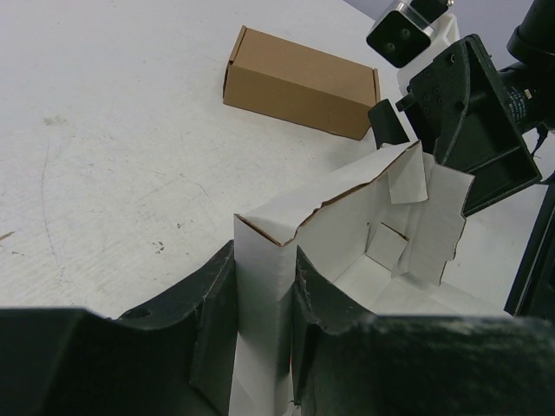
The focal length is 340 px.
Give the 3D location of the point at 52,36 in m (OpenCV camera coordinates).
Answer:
(-0.265, -0.208, 0.401)

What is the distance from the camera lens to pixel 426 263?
21.5 centimetres

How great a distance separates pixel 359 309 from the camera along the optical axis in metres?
0.08

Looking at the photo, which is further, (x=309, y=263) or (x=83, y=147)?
(x=83, y=147)

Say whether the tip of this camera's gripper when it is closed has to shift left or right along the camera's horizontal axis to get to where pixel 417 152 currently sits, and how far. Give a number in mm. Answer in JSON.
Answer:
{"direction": "right", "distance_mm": 84}

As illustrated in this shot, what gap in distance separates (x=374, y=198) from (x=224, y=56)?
355 millimetres

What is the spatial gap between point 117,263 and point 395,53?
276mm

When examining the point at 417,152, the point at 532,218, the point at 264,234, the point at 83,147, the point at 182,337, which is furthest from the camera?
the point at 532,218

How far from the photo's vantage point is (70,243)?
26.3 cm

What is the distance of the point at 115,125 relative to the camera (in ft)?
1.14

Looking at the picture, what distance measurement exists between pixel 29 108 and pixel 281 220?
346mm

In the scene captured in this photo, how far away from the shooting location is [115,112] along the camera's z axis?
0.36 meters

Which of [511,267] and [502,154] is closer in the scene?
[502,154]

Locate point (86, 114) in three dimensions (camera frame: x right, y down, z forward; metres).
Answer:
(-0.193, -0.099, 0.344)

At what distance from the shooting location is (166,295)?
3.50 inches

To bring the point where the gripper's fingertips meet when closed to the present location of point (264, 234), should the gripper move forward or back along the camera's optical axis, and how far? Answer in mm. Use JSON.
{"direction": "back", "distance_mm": 44}

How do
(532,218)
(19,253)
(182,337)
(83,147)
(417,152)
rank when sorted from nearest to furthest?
(182,337) < (417,152) < (19,253) < (83,147) < (532,218)

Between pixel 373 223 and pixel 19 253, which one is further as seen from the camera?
pixel 19 253

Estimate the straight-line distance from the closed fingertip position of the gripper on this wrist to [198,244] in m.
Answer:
0.15

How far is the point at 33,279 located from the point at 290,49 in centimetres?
36.0

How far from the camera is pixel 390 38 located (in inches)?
10.42

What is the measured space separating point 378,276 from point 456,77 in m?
0.13

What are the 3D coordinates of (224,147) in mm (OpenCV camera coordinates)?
(-55, -69, 365)

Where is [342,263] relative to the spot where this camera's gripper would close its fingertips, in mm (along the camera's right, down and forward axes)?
(45, 14, 57)

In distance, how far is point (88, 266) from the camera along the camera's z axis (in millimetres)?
257

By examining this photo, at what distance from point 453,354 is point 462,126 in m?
0.21

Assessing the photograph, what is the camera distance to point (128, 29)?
1.473 feet
